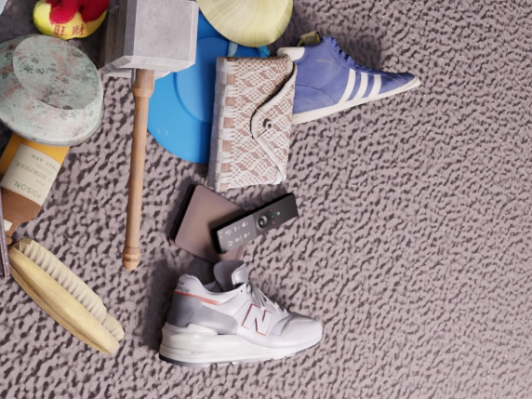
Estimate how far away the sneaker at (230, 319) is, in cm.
112.9
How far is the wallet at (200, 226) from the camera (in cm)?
115.8
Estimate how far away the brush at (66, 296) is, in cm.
101.8
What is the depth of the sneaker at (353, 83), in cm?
125.4
